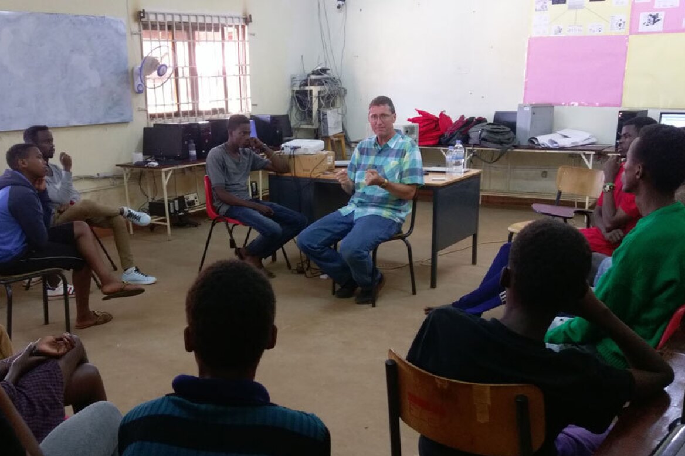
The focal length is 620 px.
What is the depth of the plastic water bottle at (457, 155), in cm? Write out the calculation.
Opposite edges: (457, 140), (457, 175)
True span ≈ 26.7 cm
Span in pixels = 175 − 140 = 35 px
Depth = focal length × true span / span in pixels = 620 × 26.7 / 35 = 473.0 cm
